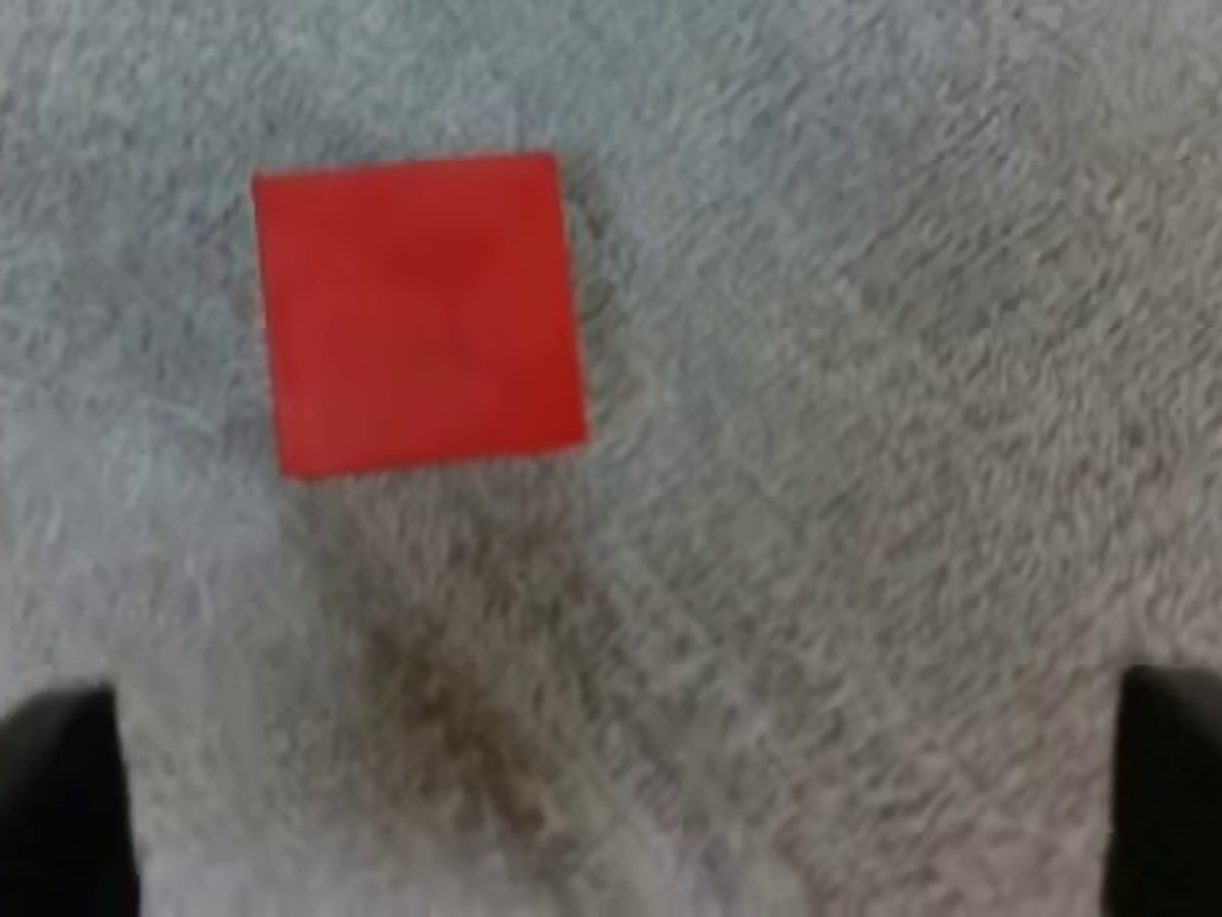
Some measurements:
To grasp the red cube at (419, 316), the gripper must open about 37 millimetres.
The distance from the camera to the red cube at (419, 316) comes out to 192 millimetres.
